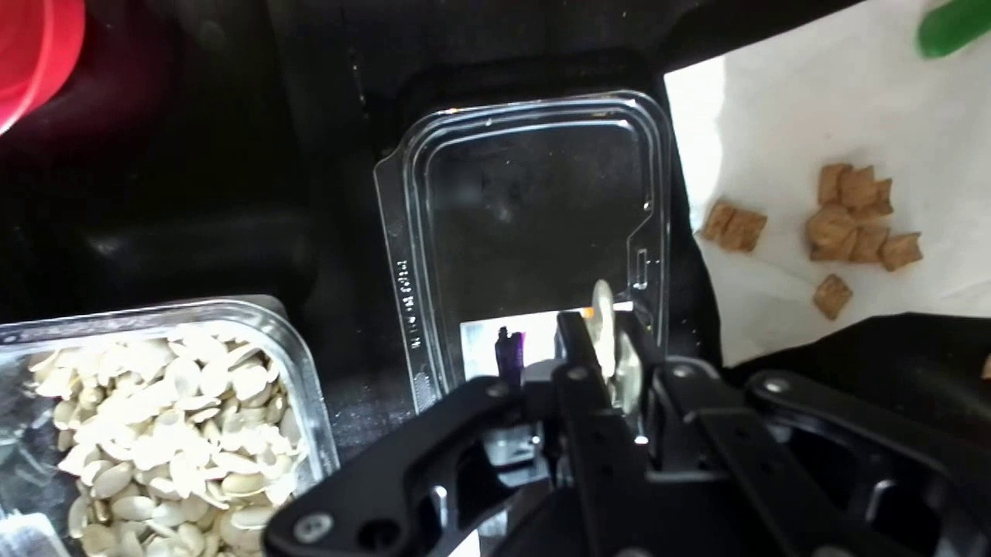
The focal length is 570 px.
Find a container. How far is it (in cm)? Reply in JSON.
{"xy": [524, 184], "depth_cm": 27.1}
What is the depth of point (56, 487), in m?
0.257
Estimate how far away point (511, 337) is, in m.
0.299
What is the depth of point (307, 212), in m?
0.264
